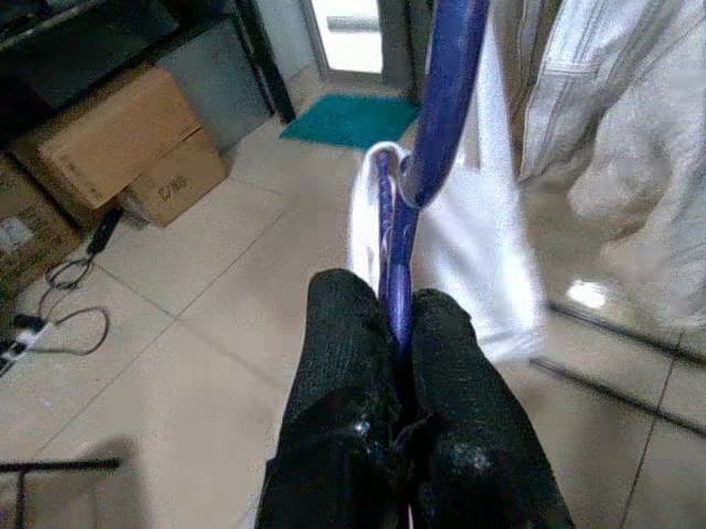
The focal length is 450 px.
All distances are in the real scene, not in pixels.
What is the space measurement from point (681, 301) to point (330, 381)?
1.882 feet

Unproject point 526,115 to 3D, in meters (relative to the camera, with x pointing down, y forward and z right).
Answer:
(-0.153, 0.473, 0.182)

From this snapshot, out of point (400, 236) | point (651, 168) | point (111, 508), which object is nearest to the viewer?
point (400, 236)

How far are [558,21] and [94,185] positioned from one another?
1.355 meters

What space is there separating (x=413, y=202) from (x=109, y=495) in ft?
3.720

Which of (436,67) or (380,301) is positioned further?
(380,301)

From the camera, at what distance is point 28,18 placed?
3.836ft

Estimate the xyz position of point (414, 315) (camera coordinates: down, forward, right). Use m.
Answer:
(0.011, 0.084, 0.011)

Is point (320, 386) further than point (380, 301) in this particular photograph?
No

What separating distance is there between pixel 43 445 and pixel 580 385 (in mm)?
1219

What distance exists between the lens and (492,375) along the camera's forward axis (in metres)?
0.068

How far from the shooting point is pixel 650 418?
794 mm

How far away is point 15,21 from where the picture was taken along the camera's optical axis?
1153 millimetres

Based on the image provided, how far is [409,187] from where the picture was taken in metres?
0.070

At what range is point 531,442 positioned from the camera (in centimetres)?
6.2

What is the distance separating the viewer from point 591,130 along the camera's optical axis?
49.9 cm

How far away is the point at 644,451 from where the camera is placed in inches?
30.19
